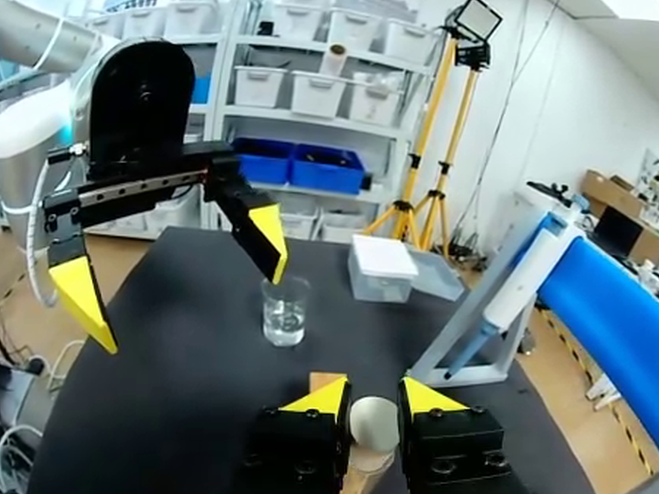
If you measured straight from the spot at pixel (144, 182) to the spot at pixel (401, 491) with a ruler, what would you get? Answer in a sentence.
From the spot at pixel (144, 182) to the spot at pixel (401, 491) it is 35.0 cm.
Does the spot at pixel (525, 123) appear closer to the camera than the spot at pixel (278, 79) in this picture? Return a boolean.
false
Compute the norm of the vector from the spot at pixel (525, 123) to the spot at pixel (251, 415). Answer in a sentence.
Measured in 3D, the distance from the spot at pixel (525, 123) to the spot at pixel (251, 415) is 282.7 cm.
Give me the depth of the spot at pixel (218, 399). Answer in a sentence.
The spot at pixel (218, 399) appears at a camera distance of 31.9 cm.
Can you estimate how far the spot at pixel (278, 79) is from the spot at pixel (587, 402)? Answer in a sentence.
A straight line from the spot at pixel (587, 402) to the spot at pixel (278, 79) would be 257.3 cm long.
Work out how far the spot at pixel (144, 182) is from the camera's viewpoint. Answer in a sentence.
The camera is separated from the spot at pixel (144, 182) by 16.1 cm.
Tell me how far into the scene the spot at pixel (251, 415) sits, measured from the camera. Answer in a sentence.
The z-distance from the camera to the spot at pixel (251, 415) is 30.8 cm.
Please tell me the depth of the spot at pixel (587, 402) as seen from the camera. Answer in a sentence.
From where the picture was taken, the spot at pixel (587, 402) is about 114.8 cm away.
